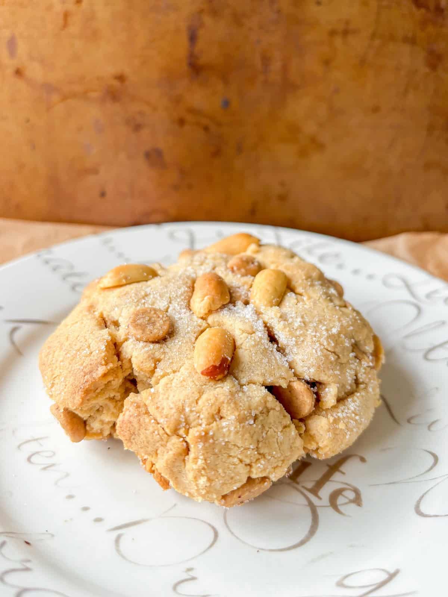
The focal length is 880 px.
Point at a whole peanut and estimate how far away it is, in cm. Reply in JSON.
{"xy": [127, 275], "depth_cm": 24.7}
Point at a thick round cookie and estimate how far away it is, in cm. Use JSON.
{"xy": [217, 368], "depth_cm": 21.7}
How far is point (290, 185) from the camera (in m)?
0.362
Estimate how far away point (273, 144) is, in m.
0.349
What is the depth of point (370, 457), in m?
0.241
